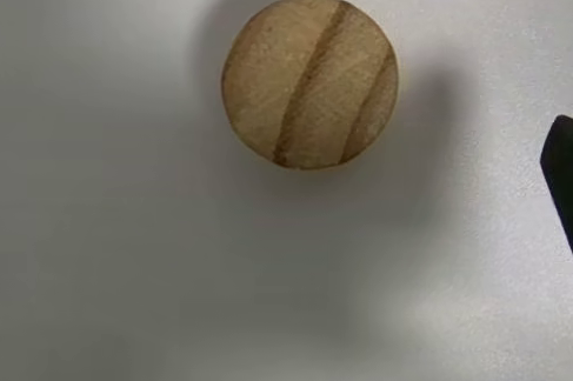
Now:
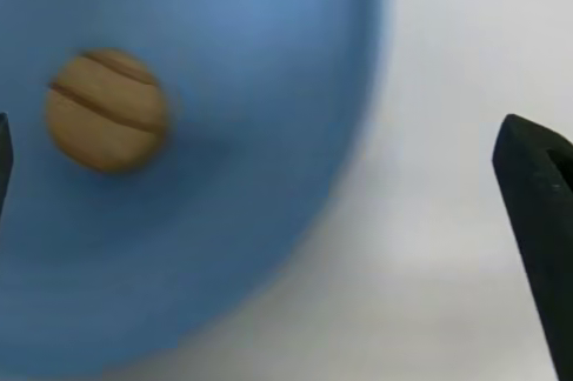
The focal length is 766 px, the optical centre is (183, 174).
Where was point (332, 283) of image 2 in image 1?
out of view
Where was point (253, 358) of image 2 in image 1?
out of view
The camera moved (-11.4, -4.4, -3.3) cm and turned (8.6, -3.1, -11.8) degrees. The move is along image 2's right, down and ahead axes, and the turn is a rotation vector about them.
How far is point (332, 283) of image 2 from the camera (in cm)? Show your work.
Same point in image 1: out of view, so can't triangulate
Depth by eye ≈ 21.6 cm
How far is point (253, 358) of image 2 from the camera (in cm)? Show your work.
Same point in image 1: out of view, so can't triangulate
Depth by eye ≈ 21.7 cm
